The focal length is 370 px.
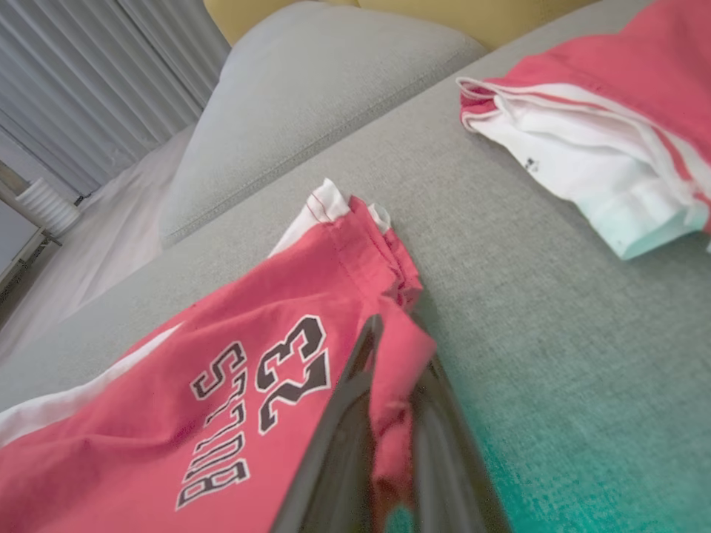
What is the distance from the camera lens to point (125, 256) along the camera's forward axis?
1.760m

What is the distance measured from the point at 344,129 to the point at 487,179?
352 mm

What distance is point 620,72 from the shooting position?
150 millimetres

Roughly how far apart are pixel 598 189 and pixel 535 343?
5.8 centimetres

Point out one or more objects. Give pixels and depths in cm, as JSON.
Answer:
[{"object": "red cloth", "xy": [241, 384], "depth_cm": 13.4}]

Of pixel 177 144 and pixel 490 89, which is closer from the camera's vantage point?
pixel 490 89

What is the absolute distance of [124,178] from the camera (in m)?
3.190

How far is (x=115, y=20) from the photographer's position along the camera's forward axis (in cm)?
292.8

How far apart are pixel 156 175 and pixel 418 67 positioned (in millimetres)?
2609

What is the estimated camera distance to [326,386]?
10.6 cm

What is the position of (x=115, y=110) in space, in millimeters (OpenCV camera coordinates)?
(-1971, -1278, 3248)

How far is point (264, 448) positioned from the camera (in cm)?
10.5

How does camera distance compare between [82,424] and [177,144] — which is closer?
[82,424]

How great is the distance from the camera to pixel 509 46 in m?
0.329

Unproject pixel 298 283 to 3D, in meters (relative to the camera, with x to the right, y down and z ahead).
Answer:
(-0.023, 0.007, 0.154)

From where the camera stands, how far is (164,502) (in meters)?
0.113

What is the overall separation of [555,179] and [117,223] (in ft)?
8.558

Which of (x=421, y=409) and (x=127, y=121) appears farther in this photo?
(x=127, y=121)
